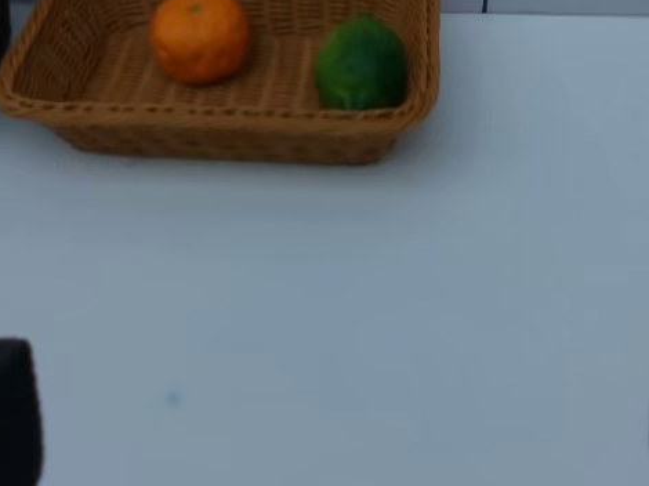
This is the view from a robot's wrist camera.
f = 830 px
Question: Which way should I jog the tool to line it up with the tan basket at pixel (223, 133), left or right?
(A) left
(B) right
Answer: (A)

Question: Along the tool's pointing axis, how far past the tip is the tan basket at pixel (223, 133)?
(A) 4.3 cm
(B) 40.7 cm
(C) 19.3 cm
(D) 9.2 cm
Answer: (B)

